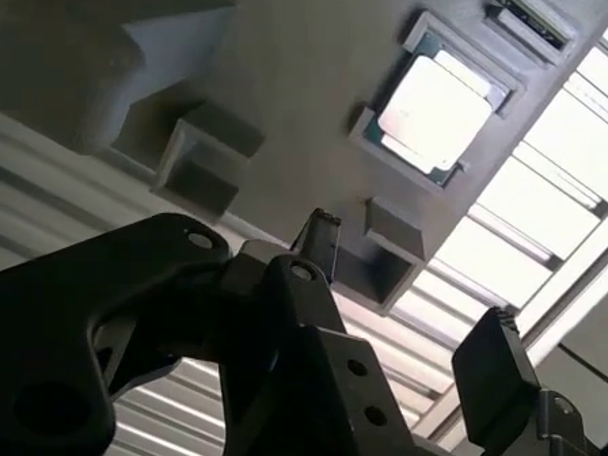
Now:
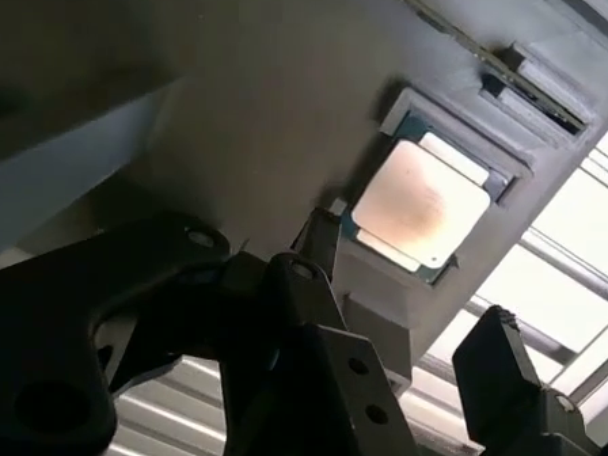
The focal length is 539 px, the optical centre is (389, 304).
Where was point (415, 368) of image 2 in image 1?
[425, 271]
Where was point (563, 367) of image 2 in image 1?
[552, 273]
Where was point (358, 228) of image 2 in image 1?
[383, 133]
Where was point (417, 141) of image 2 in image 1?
[432, 57]
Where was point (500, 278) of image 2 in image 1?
[497, 187]
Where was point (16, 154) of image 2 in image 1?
[159, 13]
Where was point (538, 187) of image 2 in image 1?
[529, 103]
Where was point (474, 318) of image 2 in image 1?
[475, 225]
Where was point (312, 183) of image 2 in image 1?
[345, 97]
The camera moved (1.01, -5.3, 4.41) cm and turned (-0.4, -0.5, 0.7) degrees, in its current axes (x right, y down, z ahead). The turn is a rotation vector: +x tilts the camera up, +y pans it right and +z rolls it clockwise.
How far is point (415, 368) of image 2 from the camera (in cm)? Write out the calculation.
In image 1: (425, 271)
Lens distortion: small
Without the rotation = (425, 271) rotated by (0.4, 0.5, -0.7) degrees = (429, 267)
Parallax in y = 267 - 368 = -101 px
Pixels from centre = 267 - 304 = -37 px
Depth = (focal length · move down - pixels from centre · move ahead) / parallax = (539 · (-5.3) - (-37) · 4.41) / (-101) = (-2856.7 - (-163.17)) / (-101) = -2693.53 / (-101) = 26.7 cm
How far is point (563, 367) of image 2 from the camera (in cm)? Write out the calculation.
In image 1: (552, 273)
Lens distortion: small
Without the rotation = (552, 273) rotated by (0.4, 0.5, -0.7) degrees = (557, 267)
Parallax in y = 267 - 367 = -100 px
Pixels from centre = 267 - 304 = -37 px
Depth = (focal length · move down - pixels from centre · move ahead) / parallax = (539 · (-5.3) - (-37) · 4.41) / (-100) = (-2856.7 - (-163.17)) / (-100) = -2693.53 / (-100) = 26.9 cm
